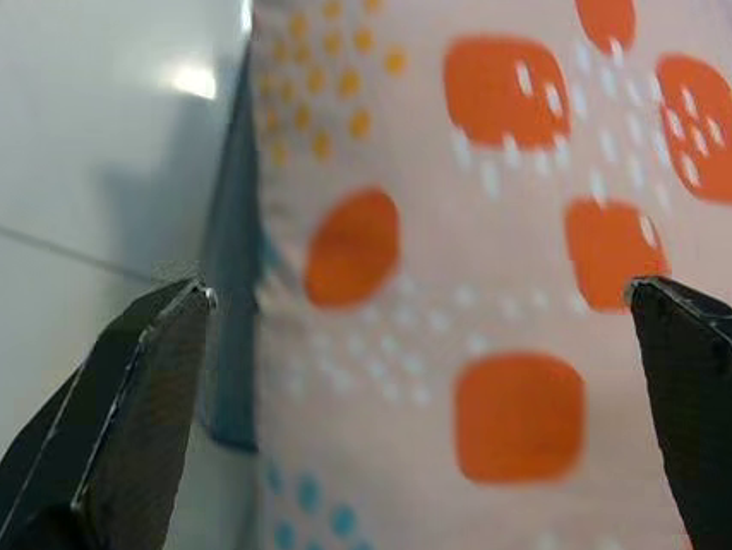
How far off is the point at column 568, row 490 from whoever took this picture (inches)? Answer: Somewhere near 11.8 in.
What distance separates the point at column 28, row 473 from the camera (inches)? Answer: It's 2.8 in away.
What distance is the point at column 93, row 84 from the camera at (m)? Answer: The depth is 0.846 m.
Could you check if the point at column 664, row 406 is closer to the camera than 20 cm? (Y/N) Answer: Y.
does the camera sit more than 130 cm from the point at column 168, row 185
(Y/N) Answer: N.
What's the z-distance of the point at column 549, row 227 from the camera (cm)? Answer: I'd estimate 32.1 cm.
